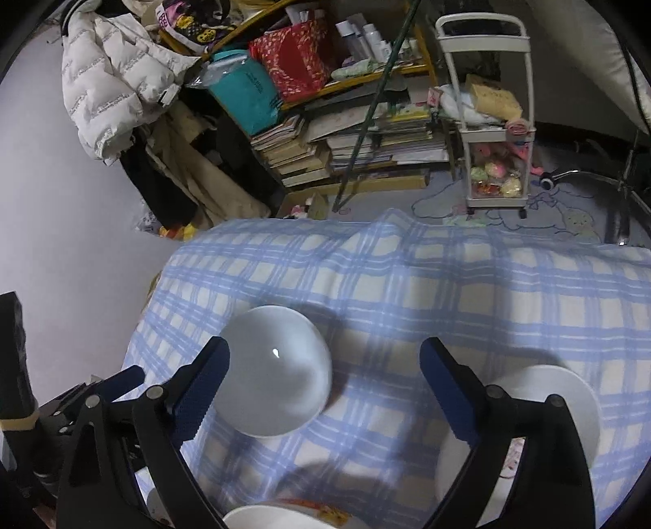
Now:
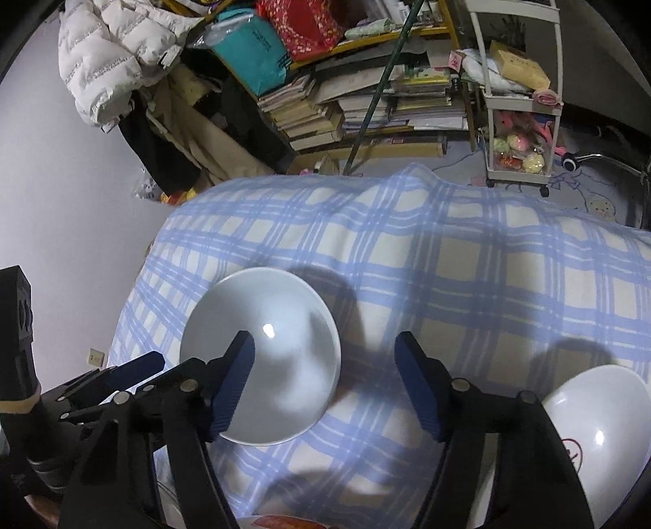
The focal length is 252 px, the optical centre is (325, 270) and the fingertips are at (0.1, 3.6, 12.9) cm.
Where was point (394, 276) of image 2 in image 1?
[372, 308]
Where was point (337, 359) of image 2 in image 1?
[329, 373]
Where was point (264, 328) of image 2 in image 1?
[274, 351]
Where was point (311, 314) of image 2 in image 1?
[309, 340]
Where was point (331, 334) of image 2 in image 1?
[325, 354]
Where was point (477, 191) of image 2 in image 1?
[445, 230]
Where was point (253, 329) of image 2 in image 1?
[262, 354]
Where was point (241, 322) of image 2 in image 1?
[254, 348]
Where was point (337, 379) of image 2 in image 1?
[329, 388]
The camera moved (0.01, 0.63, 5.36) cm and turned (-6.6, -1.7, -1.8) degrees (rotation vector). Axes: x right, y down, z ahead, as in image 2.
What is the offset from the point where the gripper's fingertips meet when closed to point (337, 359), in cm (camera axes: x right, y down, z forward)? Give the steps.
Match in image 1: (329, 373)
Lens distortion: too large to triangulate
Depth ≈ 12.2 cm
Right of the camera ≈ 0.6 cm
Down from the camera ≈ 4.6 cm
Offset = (right, down, depth) - fingertips = (0.6, 4.6, 12.2) - (0.1, 3.6, 12.9) = (0.5, 1.0, -0.7) cm
Would the fingertips close on that exact spot? yes
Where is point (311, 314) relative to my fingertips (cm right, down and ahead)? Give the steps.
Match in image 1: (309, 340)
Lens distortion: small
Without the rotation = (309, 340) rotated by (6.6, 1.7, 1.8) degrees = (315, 309)
Parallax in y = 309 - 314 = -5 px, too small to triangulate
Depth ≈ 15.4 cm
Right of the camera = (x - centre x) · depth / focal length = (311 - 325) · 15.4 / 252 = -0.9 cm
Down from the camera = (y - centre y) · depth / focal length = (314 - 270) · 15.4 / 252 = 2.7 cm
Offset = (right, down, depth) - fingertips = (-0.9, 2.7, 15.4) - (0.1, 3.6, 12.9) = (-1.0, -0.9, 2.5) cm
Would the fingertips close on that exact spot? no
